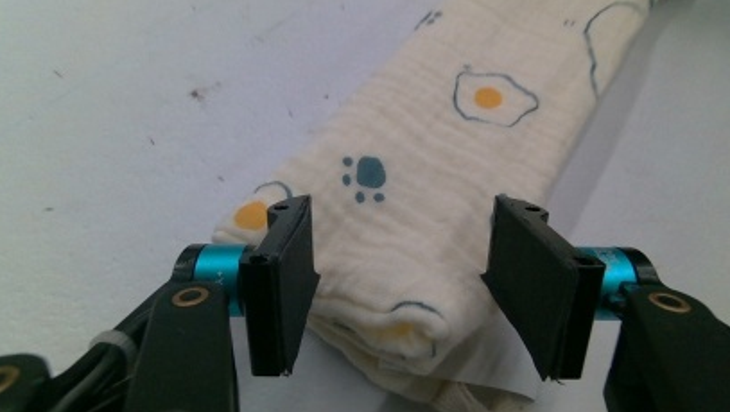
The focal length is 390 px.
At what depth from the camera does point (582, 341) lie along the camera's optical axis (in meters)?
0.069

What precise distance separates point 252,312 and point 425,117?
3.60 inches

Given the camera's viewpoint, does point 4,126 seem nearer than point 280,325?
No

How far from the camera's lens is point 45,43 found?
167 millimetres

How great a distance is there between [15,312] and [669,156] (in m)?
0.236

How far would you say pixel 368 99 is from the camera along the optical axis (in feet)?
0.422

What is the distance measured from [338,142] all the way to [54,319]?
96 millimetres

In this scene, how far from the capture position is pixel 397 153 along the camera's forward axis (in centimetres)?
11.3

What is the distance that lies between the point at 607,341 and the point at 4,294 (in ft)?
0.587

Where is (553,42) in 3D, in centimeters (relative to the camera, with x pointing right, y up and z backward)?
(7.8, 6.8, -16.0)

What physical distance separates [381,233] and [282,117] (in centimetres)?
7.9

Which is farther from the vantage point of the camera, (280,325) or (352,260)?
(352,260)

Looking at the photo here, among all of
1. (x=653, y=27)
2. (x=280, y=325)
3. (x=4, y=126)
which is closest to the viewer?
(x=280, y=325)

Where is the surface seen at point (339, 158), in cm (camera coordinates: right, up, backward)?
(-0.7, 1.4, -11.3)

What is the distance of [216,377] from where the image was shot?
5.0cm

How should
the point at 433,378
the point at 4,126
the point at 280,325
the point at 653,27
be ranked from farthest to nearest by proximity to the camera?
the point at 653,27, the point at 4,126, the point at 433,378, the point at 280,325

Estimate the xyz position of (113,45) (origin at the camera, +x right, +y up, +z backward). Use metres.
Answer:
(-0.110, 0.071, -0.170)

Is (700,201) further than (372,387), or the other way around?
(700,201)

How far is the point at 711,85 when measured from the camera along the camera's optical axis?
0.184m

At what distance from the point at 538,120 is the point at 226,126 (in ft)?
0.381

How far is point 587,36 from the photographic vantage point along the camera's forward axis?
16.3 cm

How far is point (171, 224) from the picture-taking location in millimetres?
128

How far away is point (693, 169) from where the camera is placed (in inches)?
6.15
